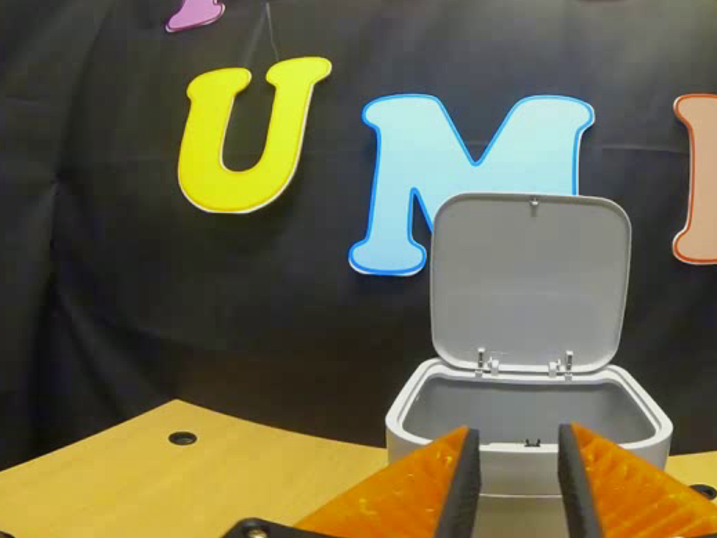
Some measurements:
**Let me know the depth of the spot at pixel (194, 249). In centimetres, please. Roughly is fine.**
79 centimetres

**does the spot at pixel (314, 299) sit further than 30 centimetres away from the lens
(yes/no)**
Yes

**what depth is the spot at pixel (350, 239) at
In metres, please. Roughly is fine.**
0.67 metres

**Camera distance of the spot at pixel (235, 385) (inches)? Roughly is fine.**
32 inches

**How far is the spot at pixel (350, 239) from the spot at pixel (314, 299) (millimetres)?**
125 millimetres

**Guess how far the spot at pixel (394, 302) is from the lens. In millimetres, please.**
657 millimetres

